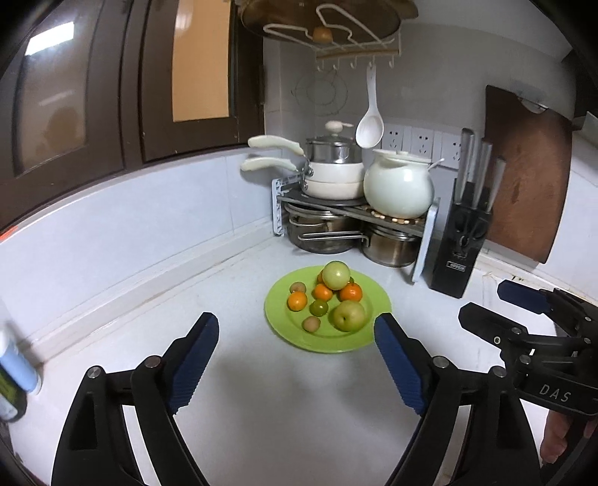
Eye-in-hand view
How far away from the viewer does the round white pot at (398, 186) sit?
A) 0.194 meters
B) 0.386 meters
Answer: B) 0.386 meters
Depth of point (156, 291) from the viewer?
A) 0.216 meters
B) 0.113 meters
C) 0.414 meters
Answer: C) 0.414 meters
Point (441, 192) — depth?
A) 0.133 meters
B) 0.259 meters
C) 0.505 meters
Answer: C) 0.505 meters
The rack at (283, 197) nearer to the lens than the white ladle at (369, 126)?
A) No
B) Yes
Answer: A) No
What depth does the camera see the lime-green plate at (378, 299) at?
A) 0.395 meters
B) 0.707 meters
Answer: A) 0.395 meters
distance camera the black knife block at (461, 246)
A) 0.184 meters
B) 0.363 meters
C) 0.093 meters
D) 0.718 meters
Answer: B) 0.363 meters
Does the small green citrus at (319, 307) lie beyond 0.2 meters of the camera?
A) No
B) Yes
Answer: B) Yes
